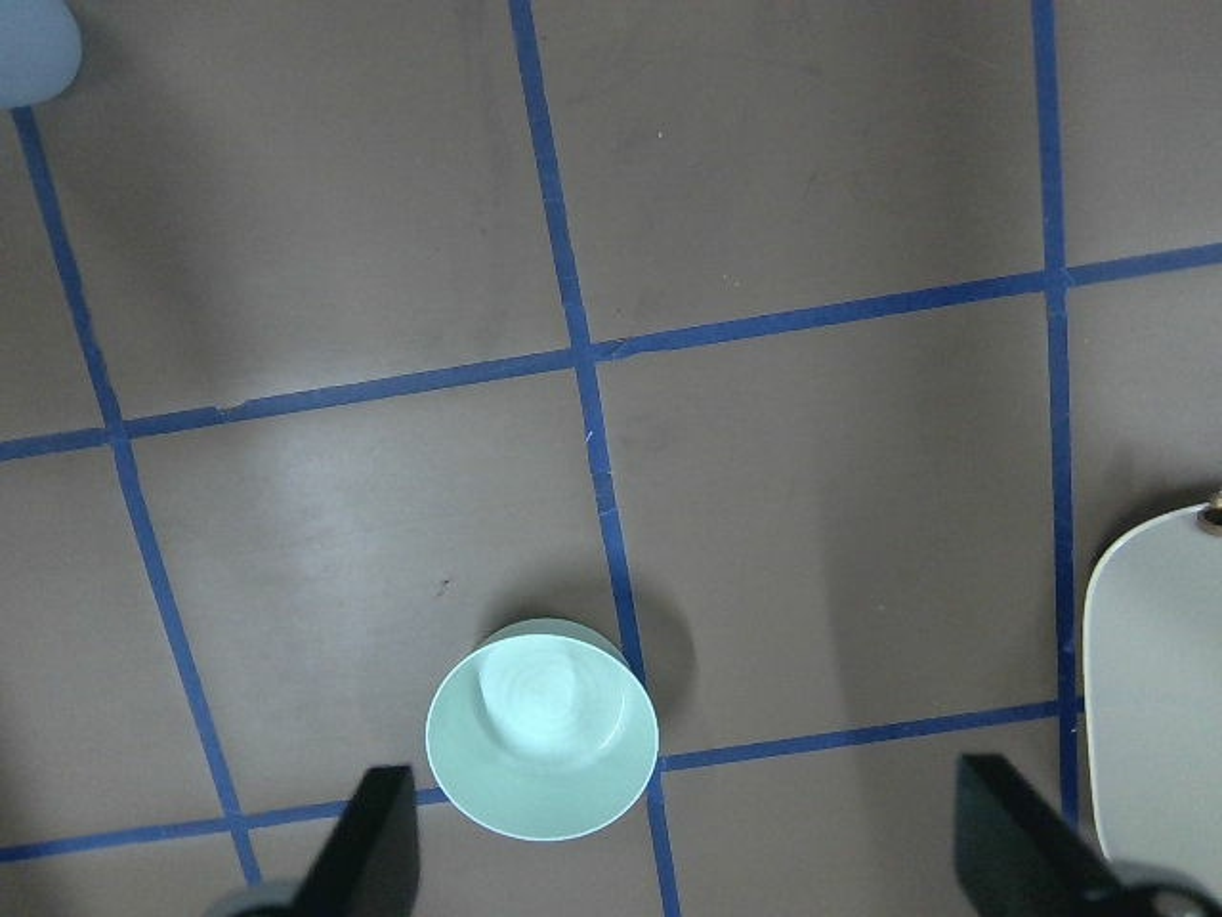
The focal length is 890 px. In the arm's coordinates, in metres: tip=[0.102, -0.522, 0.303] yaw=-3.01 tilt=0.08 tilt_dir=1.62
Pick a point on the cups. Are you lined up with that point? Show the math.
Cups: pixel (29, 48)
Where the gripper would land: (643, 457)
Offset right in the image ≈ -0.251 m
Offset up in the image ≈ 0.189 m
Image right, in the arm's axes = (cos(yaw), sin(yaw)) = (cos(-3.01), sin(-3.01)) = (-0.991, -0.131)
Image up, in the arm's axes = (-sin(yaw), cos(yaw)) = (0.131, -0.991)
Move = offset right × image right + offset up × image up = -0.251 × (-0.991, -0.131) + 0.189 × (0.131, -0.991) = (0.273, -0.154) m
Target = tip + move = (0.102, -0.522) + (0.273, -0.154) = (0.375, -0.676) m
Distance to move = √(0.273² + (-0.154)²) = 0.313 m
Lined up (within 0.02 m)? 0.313 ≥ 0.02, so no
